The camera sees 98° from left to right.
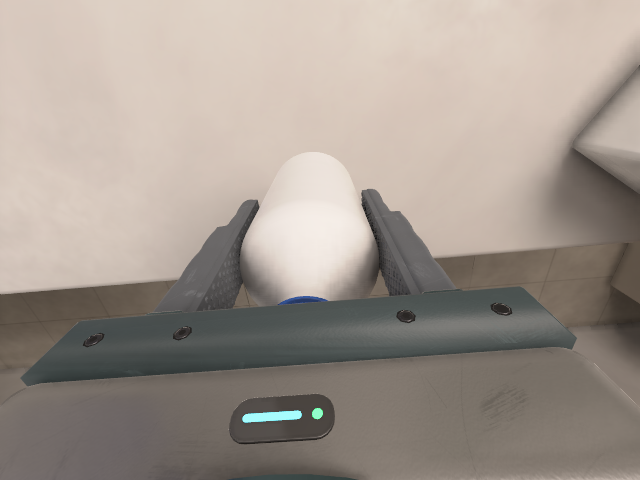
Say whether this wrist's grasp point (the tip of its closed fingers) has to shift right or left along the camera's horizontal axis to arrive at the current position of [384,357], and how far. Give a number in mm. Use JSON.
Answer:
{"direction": "right", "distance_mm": 21}

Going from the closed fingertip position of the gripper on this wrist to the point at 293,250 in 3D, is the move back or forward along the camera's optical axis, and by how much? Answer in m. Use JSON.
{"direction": "back", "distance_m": 0.085}

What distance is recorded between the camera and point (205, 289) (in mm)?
109

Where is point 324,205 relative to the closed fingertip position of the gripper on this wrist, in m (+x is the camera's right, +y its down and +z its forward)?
(0.009, 0.006, -0.074)

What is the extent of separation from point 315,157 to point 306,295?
0.488 feet

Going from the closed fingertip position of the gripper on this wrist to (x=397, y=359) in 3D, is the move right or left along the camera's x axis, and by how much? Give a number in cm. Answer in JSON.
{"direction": "right", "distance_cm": 2.3}

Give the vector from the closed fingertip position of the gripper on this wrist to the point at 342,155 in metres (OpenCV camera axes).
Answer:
(0.041, -0.106, 0.219)

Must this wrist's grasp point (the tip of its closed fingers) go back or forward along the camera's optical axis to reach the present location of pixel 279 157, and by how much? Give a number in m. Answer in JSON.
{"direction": "forward", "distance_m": 0.219}

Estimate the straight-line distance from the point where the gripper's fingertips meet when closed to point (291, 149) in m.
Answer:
0.245

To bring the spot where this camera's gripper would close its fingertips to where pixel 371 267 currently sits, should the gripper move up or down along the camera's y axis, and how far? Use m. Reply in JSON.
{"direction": "down", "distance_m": 0.036}

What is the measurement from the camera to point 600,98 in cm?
39.5

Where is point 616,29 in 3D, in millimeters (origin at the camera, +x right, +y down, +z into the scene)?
(380, -270, 358)

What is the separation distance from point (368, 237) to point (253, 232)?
0.056 metres

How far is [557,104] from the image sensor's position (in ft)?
1.304

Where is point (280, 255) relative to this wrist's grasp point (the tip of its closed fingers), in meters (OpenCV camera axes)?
(-0.011, 0.029, -0.084)

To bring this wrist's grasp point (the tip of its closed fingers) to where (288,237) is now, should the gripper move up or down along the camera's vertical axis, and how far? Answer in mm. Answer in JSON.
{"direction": "down", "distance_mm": 21}

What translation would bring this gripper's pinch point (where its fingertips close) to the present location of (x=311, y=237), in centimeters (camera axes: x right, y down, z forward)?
(0.3, 2.1, -8.3)

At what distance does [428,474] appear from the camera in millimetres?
42

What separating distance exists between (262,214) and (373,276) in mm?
64

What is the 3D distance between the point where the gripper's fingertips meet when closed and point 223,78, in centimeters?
28.8
